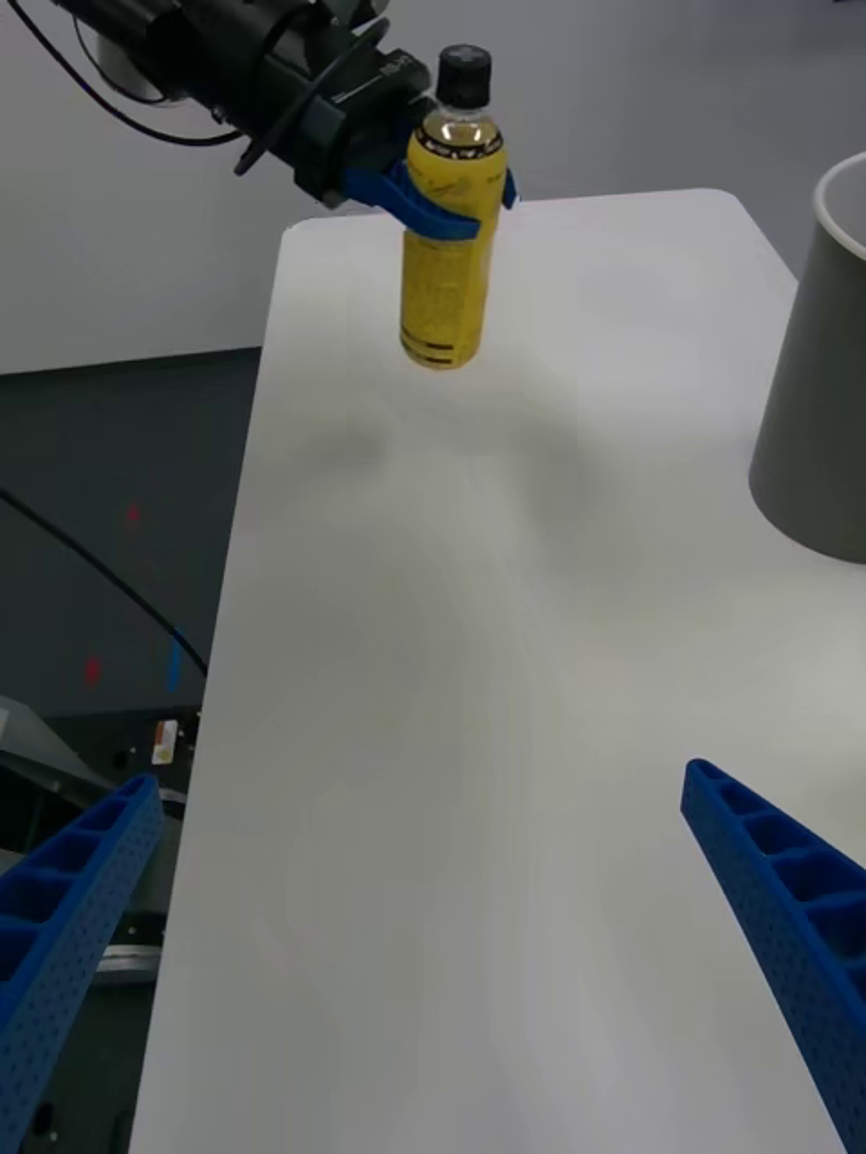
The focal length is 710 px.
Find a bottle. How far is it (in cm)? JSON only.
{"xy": [459, 154], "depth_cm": 37.7}
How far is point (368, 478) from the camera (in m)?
0.568
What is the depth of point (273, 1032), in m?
0.338
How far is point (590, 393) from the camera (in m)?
0.641
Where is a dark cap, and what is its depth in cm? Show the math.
Pixel: (460, 74)
Edges: (462, 107), (466, 45)
Span in the image = √((466 - 462)² + (107 - 45)²) = 62 px
Physical span ≈ 3.0 cm
Distance from the camera = focal length · physical span / span in the image = 710 · 3.0 / 62 = 34.4 cm
